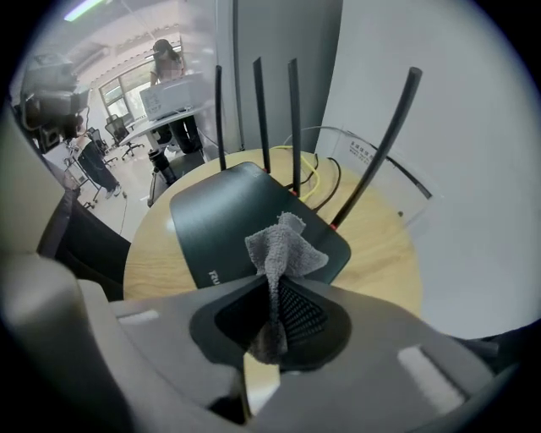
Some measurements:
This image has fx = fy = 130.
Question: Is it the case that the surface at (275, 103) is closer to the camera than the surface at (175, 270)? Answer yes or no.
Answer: No

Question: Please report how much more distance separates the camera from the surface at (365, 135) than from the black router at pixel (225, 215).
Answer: 102 mm

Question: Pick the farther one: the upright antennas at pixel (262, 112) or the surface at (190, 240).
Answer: The upright antennas at pixel (262, 112)

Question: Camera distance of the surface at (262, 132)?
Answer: 195 mm

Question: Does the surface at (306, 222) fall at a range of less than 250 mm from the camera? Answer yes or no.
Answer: Yes

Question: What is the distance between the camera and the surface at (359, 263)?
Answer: 175 mm

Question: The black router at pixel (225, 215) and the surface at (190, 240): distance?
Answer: 57 mm

